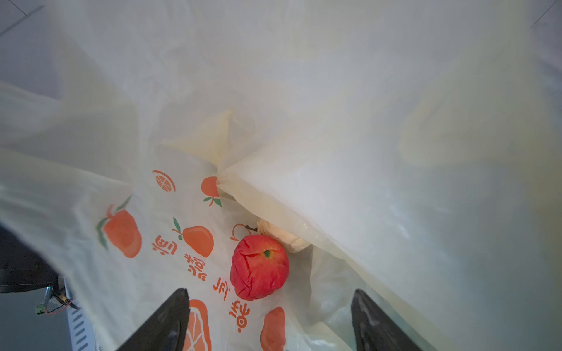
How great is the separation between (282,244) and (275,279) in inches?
1.78

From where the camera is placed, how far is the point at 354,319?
0.299 ft

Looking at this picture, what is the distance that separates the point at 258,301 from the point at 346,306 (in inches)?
3.87

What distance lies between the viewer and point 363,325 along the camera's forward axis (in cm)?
8.3

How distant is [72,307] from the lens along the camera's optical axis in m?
0.326

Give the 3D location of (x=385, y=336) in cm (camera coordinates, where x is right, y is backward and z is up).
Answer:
(3.9, -6.7, -4.9)

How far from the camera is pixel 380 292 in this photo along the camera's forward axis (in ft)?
0.724

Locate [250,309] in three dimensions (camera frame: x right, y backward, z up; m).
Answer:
(-0.026, -0.225, -0.133)

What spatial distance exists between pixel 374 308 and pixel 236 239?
0.222 m

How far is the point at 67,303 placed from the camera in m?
0.315

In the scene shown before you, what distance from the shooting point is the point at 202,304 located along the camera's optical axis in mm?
205

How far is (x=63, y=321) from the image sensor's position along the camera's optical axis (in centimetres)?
32.0

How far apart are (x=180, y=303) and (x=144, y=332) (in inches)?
0.55

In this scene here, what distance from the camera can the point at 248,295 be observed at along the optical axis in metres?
0.223

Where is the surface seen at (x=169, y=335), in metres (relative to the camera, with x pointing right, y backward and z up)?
(-0.037, -0.071, -0.051)

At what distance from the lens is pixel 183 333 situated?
8.3 cm
